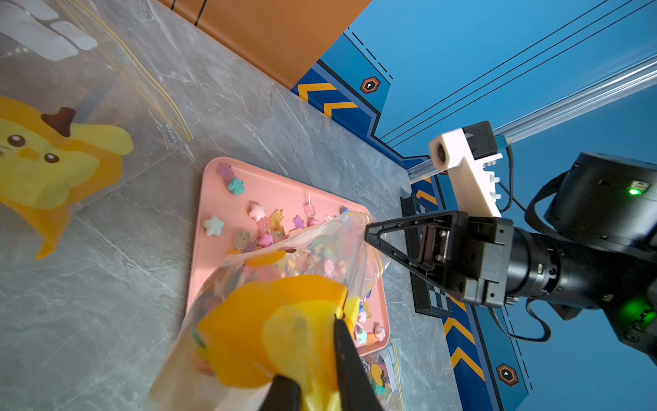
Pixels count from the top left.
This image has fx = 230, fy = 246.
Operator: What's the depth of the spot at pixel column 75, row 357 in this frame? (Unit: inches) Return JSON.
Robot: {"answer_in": 7.2}
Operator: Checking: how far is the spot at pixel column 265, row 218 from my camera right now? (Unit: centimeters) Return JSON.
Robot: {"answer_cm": 34.3}
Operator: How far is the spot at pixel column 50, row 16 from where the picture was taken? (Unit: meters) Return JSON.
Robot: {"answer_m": 0.200}
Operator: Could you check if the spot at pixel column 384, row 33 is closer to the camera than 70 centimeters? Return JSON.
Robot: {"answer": true}
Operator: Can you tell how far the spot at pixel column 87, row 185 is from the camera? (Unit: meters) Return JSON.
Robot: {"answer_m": 0.191}
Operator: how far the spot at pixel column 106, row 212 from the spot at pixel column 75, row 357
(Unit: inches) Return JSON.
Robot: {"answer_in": 4.5}
